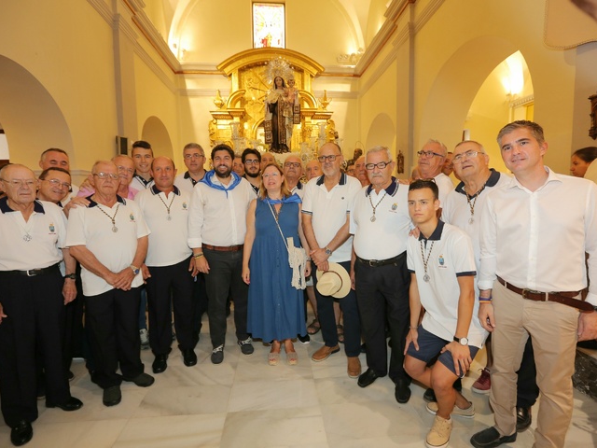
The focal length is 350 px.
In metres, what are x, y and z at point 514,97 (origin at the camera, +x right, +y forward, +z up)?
(5.76, 9.20, 3.37)

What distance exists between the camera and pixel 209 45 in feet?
38.6

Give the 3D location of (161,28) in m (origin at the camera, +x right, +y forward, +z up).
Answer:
(-4.04, 10.33, 5.78)

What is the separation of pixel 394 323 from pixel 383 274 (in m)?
0.40

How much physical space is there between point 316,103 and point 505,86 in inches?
215

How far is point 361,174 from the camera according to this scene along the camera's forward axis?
4176 millimetres

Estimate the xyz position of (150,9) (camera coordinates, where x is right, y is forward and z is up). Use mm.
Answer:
(-3957, 9350, 5731)

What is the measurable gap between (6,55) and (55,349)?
3370mm

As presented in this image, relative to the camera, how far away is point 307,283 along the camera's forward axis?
10.9 ft

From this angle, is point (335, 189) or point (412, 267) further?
point (335, 189)

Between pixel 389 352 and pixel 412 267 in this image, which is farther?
pixel 389 352

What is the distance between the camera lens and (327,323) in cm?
320

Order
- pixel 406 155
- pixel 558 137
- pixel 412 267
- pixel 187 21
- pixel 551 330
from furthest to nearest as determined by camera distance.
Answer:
1. pixel 187 21
2. pixel 406 155
3. pixel 558 137
4. pixel 412 267
5. pixel 551 330

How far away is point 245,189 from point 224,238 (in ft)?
1.66

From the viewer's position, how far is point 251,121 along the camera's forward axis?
11.4m

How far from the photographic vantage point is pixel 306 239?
3120mm

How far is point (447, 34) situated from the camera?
5860 mm

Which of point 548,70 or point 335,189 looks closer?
point 335,189

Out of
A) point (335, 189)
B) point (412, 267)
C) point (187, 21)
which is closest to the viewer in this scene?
point (412, 267)

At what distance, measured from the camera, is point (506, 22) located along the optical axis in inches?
174

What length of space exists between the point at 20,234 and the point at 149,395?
148 centimetres

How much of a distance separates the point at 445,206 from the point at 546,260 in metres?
1.03

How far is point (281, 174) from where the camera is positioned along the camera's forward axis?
308cm
